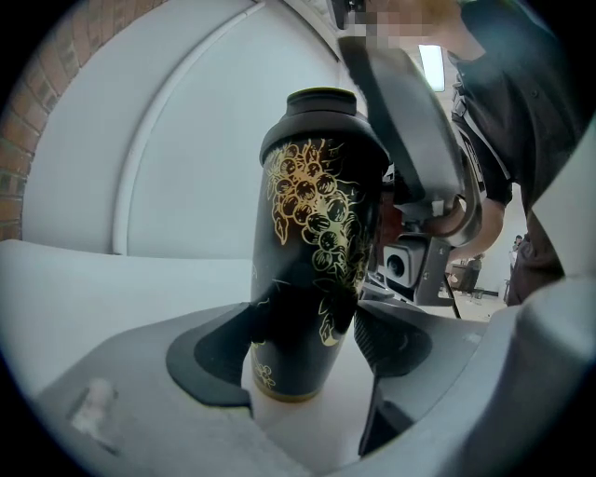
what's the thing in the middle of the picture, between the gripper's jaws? a black tumbler with gold designs
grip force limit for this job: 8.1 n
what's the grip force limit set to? the grip force limit is 8.1 n.
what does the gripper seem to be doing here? it seems to be grasping or lining up to grasp a black tumbler.
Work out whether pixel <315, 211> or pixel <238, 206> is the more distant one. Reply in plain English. Pixel <238, 206> is further.
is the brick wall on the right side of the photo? no, it's on the left
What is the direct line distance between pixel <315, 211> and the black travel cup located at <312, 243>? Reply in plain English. Best guess: 16mm.
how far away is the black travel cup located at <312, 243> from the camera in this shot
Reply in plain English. That's 71mm.
